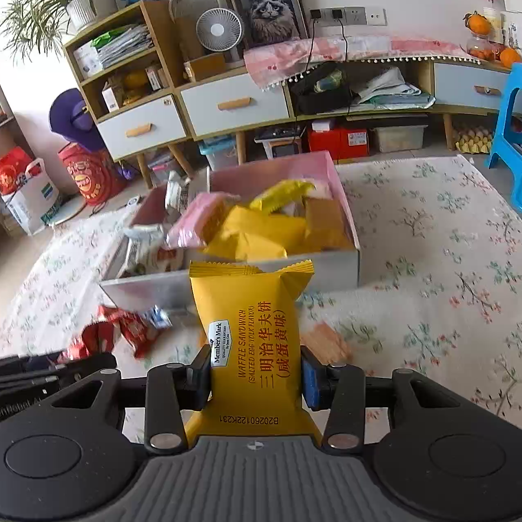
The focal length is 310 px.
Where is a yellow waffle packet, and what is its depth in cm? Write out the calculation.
Position in the image: (288, 190)
Opposite edges: (250, 208), (308, 181)
Apparent size = √((308 − 250)² + (208 − 181)²) = 64 px
True size ≈ 6.8 cm
Distance = focal length × true size / apparent size = 310 × 6.8 / 64 = 32.9 cm
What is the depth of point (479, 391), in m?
0.170
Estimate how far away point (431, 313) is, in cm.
22.6
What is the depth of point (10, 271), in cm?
126.5
